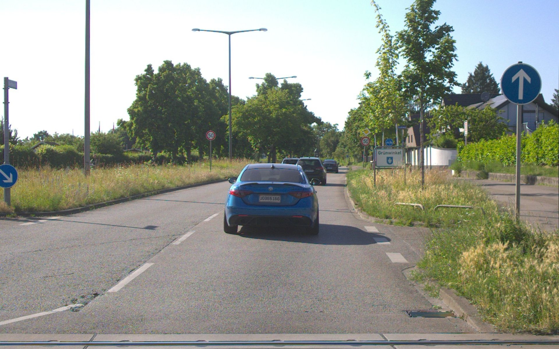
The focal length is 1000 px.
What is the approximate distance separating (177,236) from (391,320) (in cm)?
1004

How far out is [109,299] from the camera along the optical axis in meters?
11.2

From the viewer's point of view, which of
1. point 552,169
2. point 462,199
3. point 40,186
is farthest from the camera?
point 552,169

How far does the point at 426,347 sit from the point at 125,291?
4464 mm

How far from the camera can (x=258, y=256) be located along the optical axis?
15940 mm

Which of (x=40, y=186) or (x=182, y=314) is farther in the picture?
(x=40, y=186)

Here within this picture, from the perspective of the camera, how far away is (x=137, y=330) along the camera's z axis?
9255 millimetres

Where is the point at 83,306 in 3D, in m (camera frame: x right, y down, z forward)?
(-2.09, 1.45, 10.71)

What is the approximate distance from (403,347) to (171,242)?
9.87m

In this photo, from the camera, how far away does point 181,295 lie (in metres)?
11.4

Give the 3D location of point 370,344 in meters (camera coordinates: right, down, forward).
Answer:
(0.80, 1.49, 8.63)

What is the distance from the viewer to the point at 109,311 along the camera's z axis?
33.6 feet

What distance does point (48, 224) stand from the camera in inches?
865

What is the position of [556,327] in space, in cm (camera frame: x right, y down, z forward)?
(256, 143, 915)

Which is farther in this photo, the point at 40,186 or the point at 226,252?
the point at 40,186

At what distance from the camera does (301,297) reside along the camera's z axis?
11463 mm

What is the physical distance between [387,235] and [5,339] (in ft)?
42.5

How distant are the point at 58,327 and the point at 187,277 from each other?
147 inches

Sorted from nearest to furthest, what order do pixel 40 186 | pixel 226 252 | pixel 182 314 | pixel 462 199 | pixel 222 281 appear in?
1. pixel 182 314
2. pixel 222 281
3. pixel 226 252
4. pixel 462 199
5. pixel 40 186

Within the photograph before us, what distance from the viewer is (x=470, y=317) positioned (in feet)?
32.7

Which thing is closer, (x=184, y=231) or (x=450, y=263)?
(x=450, y=263)

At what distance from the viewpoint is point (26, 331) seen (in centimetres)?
913

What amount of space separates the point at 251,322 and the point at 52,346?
6.82 ft
